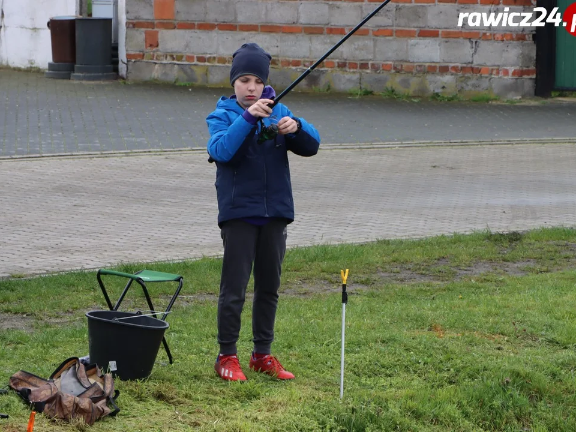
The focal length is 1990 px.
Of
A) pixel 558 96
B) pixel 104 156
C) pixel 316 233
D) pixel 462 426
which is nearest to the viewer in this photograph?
pixel 462 426

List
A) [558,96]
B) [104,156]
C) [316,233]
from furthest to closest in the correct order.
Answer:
[558,96]
[104,156]
[316,233]

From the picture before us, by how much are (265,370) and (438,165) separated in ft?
57.5

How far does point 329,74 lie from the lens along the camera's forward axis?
40035 millimetres

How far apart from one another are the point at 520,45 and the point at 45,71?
12.1 m

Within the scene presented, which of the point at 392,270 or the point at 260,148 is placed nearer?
the point at 260,148

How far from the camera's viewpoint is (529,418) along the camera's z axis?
10.3m

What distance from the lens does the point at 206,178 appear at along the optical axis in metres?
25.9

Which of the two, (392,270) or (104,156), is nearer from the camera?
(392,270)

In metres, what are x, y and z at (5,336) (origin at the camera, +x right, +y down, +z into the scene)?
(-1.78, 0.76, 12.51)

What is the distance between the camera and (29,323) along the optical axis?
44.2 ft

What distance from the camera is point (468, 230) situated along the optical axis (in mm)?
20384

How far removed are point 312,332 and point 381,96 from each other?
27.3 meters

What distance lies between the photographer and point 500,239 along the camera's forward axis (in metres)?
19.2

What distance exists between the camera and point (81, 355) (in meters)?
11.7

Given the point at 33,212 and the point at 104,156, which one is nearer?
the point at 33,212

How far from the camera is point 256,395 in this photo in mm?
10320

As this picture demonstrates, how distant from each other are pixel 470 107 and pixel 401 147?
7.28 meters

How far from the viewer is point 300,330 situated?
12922mm

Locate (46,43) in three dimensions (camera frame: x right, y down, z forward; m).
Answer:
(-5.39, -3.85, 44.41)

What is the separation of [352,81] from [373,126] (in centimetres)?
593

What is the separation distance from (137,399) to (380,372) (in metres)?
1.83

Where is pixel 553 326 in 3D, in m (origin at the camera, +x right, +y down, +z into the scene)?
(1.75, 0.73, 13.13)
